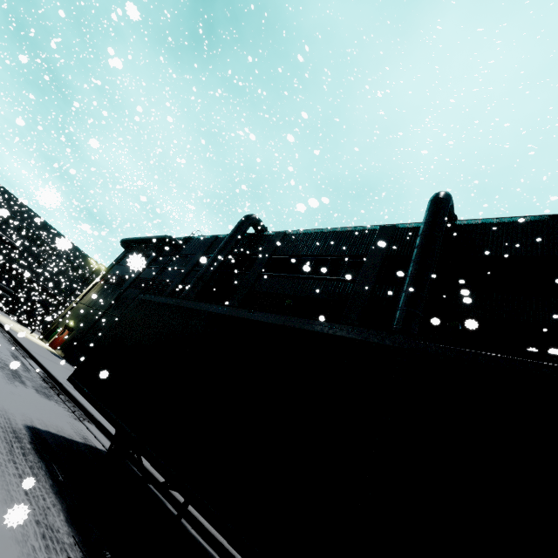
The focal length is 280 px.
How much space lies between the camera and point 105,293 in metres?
29.7

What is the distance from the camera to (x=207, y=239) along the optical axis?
88.7 feet

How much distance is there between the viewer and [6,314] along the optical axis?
43719mm

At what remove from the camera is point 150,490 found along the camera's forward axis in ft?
22.3

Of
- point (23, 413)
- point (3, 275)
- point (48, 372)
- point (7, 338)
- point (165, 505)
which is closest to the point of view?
point (165, 505)

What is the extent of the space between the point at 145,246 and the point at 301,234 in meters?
22.5

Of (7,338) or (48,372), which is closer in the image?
(48,372)

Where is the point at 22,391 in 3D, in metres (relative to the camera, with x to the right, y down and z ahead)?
(-8.39, 3.66, 9.12)

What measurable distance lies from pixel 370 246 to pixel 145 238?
25.4m

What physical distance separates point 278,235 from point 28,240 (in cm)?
5011

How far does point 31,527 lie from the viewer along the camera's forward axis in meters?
3.55

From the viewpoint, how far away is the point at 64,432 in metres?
7.66

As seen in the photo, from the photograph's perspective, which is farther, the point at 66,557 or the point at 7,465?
the point at 7,465

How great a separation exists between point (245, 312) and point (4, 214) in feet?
19.6

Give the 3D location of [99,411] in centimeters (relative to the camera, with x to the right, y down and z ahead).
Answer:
(-357, 263, 556)

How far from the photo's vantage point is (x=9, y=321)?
29.7 meters

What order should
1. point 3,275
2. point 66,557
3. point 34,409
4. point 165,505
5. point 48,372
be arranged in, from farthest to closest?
point 3,275
point 48,372
point 34,409
point 165,505
point 66,557

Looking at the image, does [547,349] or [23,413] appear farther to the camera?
[547,349]

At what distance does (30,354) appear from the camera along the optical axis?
53.0ft

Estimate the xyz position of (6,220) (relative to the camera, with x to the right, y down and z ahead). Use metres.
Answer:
(-44.19, -9.54, 45.25)

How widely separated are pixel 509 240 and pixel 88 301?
36.0 metres

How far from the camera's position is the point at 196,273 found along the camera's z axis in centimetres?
2347

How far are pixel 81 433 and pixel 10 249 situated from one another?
54.2 metres
